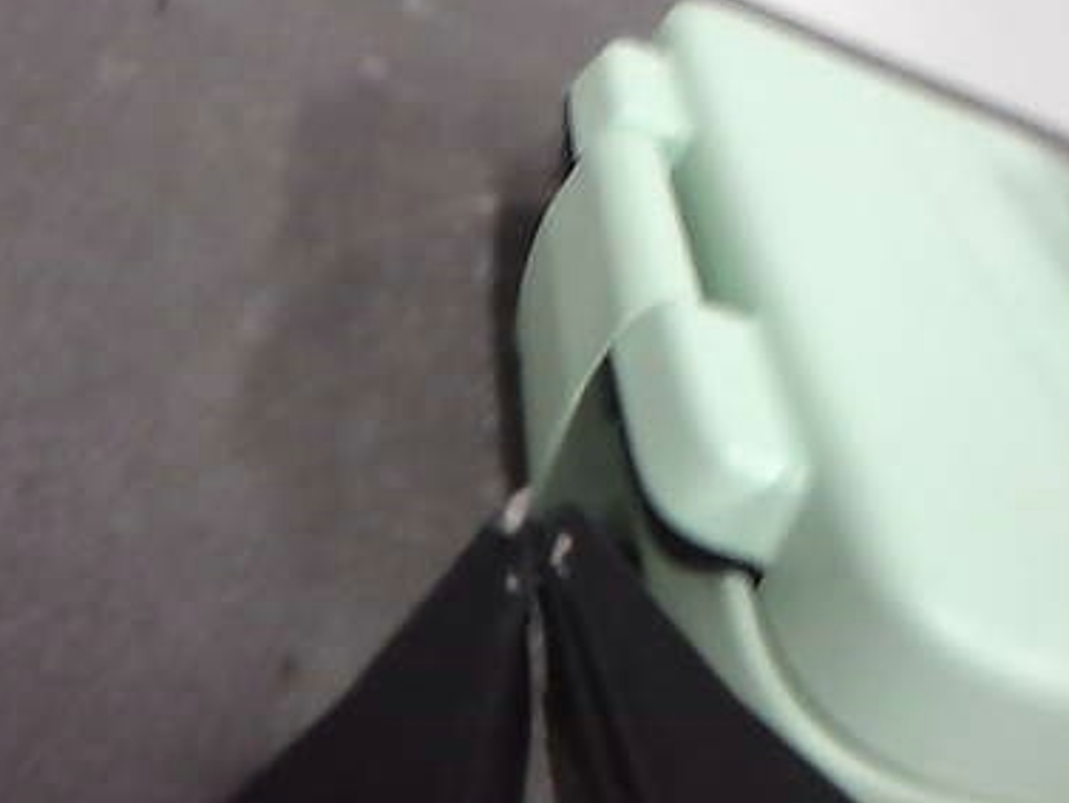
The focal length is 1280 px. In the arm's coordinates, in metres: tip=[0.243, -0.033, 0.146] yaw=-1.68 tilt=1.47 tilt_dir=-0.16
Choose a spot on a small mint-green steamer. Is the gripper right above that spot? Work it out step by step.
Small mint-green steamer: pixel (1005, 549)
Going straight down, the gripper lands: below the image
Error right in the image ≈ 0.104 m
Error up in the image ≈ 0.084 m
Image right, in the arm's axes = (cos(yaw), sin(yaw)) = (cos(-1.68), sin(-1.68)) = (-0.109, -0.994)
Image up, in the arm's axes = (-sin(yaw), cos(yaw)) = (0.994, -0.109)
Move = error right · image right + error up · image up = 0.104 · (-0.109, -0.994) + 0.084 · (0.994, -0.109) = (0.072, -0.113) m
Goal = tip + move = (0.243, -0.033) + (0.072, -0.113) = (0.315, -0.146) m
Length of the move = √(0.072² + (-0.113)²) = 0.134 m
Lined up (within 0.02 m)? 0.134 ≥ 0.02, so no
